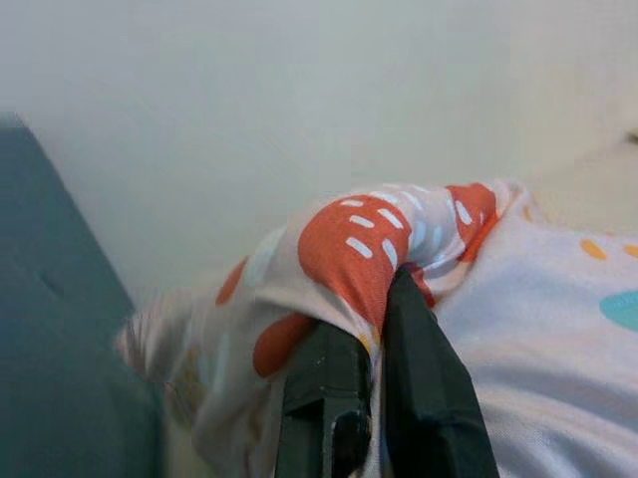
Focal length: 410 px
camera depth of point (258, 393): 101 mm.
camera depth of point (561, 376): 89 mm.
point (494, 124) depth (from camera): 894 mm.
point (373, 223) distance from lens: 92 mm.
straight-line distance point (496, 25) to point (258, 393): 949 mm.
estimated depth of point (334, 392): 66 mm.
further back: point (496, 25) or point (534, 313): Point (496, 25).
